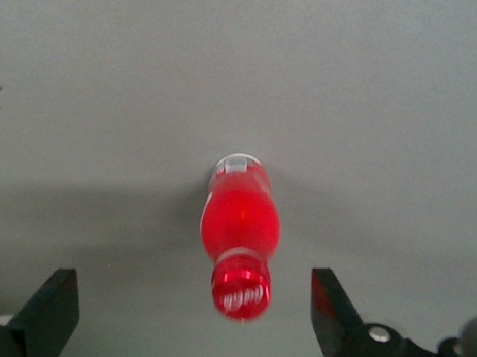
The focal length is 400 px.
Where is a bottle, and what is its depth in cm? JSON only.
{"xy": [241, 217], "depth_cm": 22.5}
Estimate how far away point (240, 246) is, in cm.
20.7
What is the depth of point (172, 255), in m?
0.380
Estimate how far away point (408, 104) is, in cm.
34.8
